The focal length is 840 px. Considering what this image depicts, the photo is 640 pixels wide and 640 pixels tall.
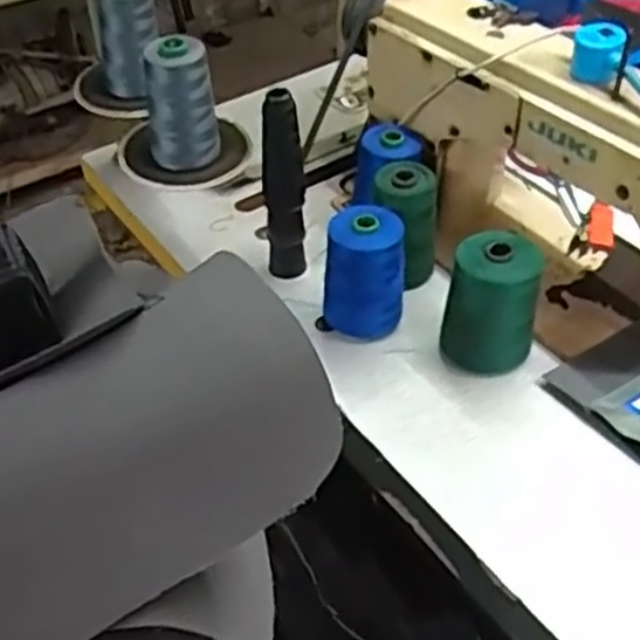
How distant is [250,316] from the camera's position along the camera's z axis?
34.9 centimetres

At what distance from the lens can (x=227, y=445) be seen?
336 mm

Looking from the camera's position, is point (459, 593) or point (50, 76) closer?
point (459, 593)

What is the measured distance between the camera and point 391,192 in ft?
2.61

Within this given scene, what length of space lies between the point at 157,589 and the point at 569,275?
0.65 metres

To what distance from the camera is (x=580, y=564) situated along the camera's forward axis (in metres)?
0.62

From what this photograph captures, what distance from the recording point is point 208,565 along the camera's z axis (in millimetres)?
336

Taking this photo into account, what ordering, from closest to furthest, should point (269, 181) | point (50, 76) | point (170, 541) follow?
point (170, 541) < point (269, 181) < point (50, 76)

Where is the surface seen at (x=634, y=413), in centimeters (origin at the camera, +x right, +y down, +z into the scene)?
(26.7, 8.0, 72.2)

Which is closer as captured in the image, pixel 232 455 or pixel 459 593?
pixel 232 455

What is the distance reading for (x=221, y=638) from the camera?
0.35 m

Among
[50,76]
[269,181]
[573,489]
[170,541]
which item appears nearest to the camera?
[170,541]

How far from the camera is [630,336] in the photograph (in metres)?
0.81

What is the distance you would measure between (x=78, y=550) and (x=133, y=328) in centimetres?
9.4

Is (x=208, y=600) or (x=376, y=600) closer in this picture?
(x=208, y=600)

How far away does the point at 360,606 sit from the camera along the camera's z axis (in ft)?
2.36

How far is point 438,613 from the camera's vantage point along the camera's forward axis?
0.70m

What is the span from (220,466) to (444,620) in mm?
432

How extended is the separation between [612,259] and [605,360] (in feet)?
0.52

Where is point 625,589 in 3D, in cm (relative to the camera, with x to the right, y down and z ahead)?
(22.0, 19.5, 60.9)

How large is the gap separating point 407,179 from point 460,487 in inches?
11.55

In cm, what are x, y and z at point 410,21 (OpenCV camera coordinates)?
(8.8, -29.5, 84.8)

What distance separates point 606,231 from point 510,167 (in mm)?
142
